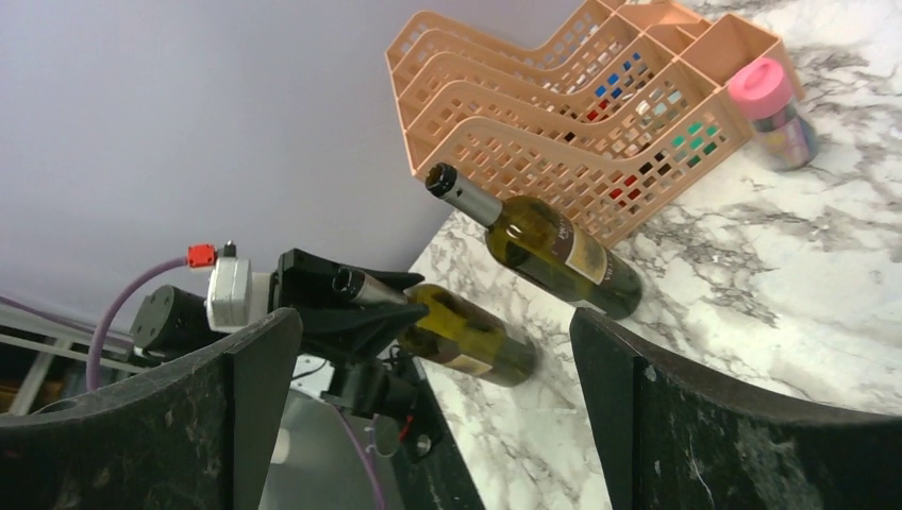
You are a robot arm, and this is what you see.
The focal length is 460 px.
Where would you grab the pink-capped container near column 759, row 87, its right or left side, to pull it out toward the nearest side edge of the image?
Right.
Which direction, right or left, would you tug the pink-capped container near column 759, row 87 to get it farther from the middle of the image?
Right.
